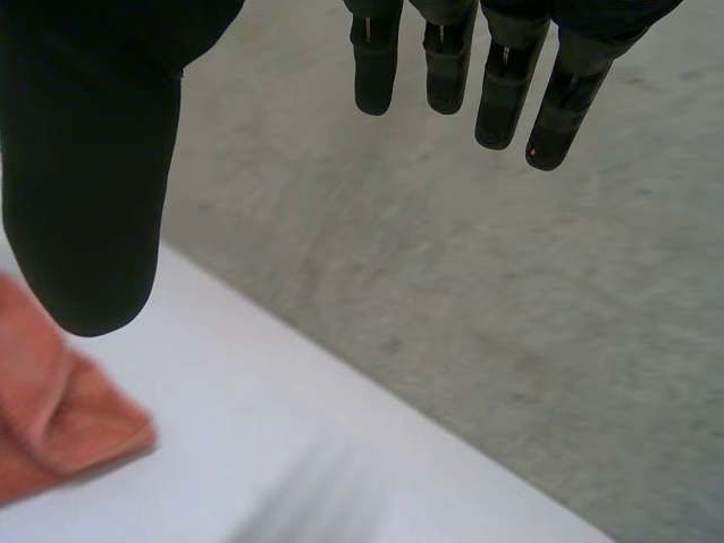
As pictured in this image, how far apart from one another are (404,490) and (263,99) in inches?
24.96

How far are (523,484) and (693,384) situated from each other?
273 mm

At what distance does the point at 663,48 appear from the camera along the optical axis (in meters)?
0.574

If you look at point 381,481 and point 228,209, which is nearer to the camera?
point 381,481

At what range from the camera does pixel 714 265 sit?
58.4 centimetres

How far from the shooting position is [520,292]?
65.9cm

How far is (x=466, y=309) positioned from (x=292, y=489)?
35.7 cm

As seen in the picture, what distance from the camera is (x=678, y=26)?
1.859 feet

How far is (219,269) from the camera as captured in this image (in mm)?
808

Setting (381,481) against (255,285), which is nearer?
(381,481)

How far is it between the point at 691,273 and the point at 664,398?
6.89 inches

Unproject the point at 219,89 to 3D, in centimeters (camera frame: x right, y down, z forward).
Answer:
(-24.9, -31.9, 77.3)

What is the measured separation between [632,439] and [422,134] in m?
0.533

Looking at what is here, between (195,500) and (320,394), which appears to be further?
(320,394)

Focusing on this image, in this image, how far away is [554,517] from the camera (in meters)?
0.632

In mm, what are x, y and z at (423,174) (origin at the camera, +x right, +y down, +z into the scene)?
(94, -149, 684)

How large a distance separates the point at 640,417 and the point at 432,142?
0.492m

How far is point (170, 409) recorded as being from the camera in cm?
49.9

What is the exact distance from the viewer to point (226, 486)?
45.0 centimetres

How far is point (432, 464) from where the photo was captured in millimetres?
622

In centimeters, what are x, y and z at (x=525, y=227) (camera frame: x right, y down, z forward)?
(23.7, -6.3, 64.8)
